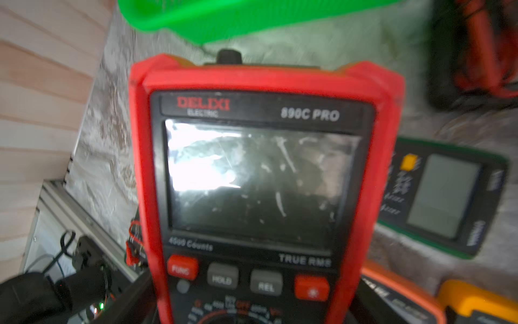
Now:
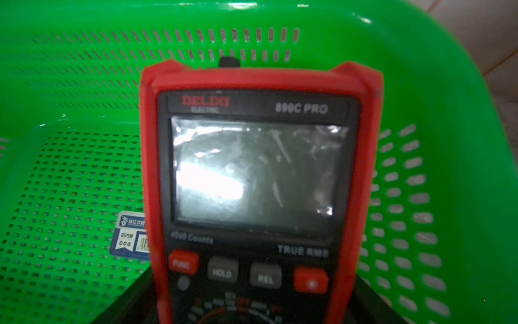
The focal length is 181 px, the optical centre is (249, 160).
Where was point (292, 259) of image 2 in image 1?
moved
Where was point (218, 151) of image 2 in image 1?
moved
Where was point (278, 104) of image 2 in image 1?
moved
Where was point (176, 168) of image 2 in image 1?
moved
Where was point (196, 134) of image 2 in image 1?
moved
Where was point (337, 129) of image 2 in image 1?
moved
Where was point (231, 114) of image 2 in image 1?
moved
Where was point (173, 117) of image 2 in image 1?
moved
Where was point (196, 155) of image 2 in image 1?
moved
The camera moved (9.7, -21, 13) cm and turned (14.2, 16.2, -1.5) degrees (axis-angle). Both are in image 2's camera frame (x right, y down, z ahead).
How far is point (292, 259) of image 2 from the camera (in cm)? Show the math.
Match in image 1: it moved, so can't triangulate
Depth ≈ 5.5 cm
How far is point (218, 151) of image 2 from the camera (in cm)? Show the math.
Match in image 1: it moved, so can't triangulate
Depth ≈ 5.7 cm
